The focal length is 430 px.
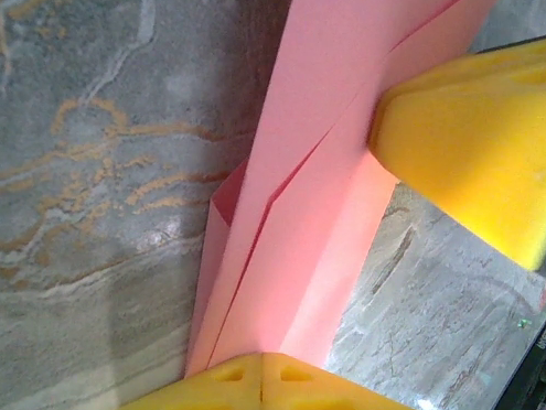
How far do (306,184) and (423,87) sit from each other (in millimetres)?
34

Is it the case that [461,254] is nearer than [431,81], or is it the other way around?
[431,81]

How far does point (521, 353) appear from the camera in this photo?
1.051 ft

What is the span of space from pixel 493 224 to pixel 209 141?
0.06 meters

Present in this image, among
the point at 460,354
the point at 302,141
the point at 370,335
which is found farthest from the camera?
the point at 460,354

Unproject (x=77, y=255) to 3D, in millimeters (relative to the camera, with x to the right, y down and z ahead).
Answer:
(-27, 7, 58)

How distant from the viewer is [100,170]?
5.7cm

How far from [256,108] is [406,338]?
111 mm

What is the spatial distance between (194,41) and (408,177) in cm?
5.3

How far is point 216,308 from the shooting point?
0.08 metres

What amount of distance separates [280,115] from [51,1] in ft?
0.12

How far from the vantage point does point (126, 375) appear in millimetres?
69

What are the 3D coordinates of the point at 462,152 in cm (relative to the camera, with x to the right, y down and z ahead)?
(3.6, -1.0, 8.4)

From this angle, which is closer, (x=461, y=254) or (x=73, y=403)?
(x=73, y=403)

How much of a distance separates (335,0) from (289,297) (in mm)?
57

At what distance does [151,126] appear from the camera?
6.1cm

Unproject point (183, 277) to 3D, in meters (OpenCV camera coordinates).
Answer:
(-0.015, 0.012, 0.072)

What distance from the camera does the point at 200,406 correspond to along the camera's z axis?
0.07m

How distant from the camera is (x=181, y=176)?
6.7 centimetres

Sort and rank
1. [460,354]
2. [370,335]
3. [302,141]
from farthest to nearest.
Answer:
[460,354] → [370,335] → [302,141]

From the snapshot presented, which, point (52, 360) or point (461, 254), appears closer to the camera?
point (52, 360)

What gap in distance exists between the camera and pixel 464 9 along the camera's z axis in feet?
0.38

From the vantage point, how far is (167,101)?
0.203 feet
